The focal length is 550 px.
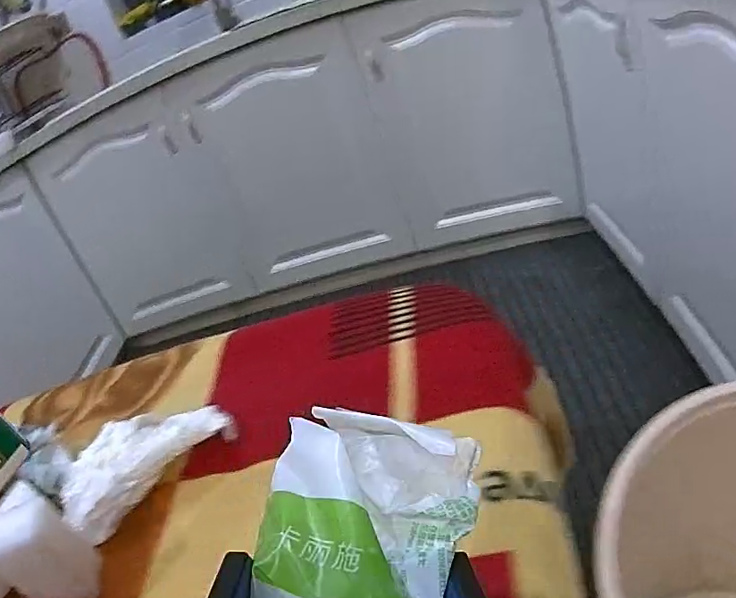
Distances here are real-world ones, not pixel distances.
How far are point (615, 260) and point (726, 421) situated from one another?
3.428ft

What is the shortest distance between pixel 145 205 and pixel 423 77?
2.548 ft

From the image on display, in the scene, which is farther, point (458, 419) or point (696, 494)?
point (696, 494)

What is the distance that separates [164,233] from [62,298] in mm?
331

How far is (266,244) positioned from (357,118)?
418 millimetres

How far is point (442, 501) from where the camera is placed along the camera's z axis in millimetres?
109

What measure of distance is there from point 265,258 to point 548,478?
131.2 cm

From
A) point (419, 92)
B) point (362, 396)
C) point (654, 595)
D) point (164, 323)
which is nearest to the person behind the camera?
point (362, 396)

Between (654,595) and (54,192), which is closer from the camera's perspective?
(654,595)

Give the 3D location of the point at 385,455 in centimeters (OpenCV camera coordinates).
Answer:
(0.4, 3.4, 11.7)

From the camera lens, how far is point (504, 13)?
45.19 inches

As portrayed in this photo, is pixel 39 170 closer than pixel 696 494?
No

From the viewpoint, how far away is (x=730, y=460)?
32.9cm

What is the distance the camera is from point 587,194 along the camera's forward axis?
1.328m

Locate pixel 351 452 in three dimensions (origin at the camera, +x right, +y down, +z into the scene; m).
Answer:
(-0.004, 0.034, 0.117)

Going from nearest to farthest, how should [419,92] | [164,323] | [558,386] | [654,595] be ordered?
[654,595] < [558,386] < [419,92] < [164,323]

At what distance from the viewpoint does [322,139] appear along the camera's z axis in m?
1.316

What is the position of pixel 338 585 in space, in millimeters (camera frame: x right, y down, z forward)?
(-5, 54, 95)

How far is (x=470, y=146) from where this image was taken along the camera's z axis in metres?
1.324

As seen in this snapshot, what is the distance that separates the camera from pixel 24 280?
119.5 centimetres

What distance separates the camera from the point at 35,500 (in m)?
0.224

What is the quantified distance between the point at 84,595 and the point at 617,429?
0.851 meters

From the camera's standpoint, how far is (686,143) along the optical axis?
723 mm
